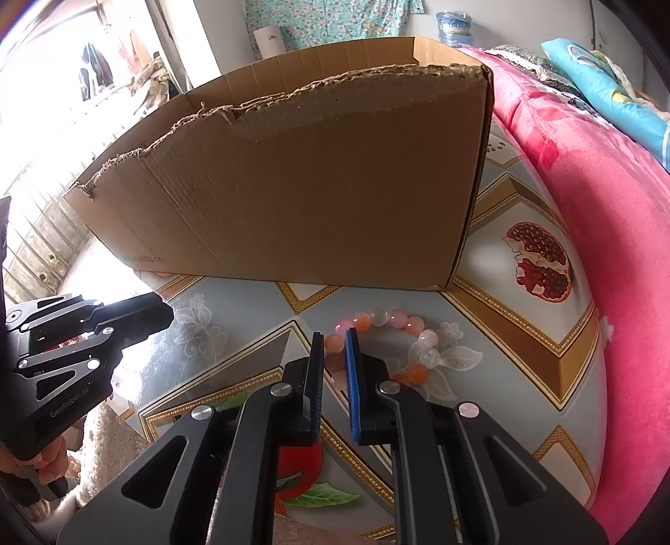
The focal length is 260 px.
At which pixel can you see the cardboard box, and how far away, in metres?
(302, 188), 0.092 metres

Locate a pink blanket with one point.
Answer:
(606, 234)

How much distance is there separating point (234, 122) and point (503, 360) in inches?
5.95

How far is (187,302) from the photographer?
168 mm

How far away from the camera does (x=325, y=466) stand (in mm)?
95

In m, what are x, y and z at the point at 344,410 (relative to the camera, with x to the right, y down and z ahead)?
(0.006, 0.063, 0.110)

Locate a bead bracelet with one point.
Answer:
(387, 342)

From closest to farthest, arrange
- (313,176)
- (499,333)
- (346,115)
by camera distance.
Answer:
(346,115)
(313,176)
(499,333)

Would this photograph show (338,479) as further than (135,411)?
No

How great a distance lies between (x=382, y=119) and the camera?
6.3 cm

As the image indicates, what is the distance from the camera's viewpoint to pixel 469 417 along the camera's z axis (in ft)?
0.200

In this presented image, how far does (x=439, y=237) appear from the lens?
10.0 centimetres

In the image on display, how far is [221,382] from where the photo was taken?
0.128 meters

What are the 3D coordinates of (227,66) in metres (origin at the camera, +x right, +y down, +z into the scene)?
(-0.729, -1.464, 1.237)

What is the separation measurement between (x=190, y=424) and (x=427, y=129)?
0.111 m

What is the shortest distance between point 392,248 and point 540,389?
104 mm

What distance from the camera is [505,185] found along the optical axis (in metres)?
0.164

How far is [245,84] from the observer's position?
0.231 meters

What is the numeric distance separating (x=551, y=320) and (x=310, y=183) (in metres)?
0.140

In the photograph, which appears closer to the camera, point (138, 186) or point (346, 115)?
point (346, 115)
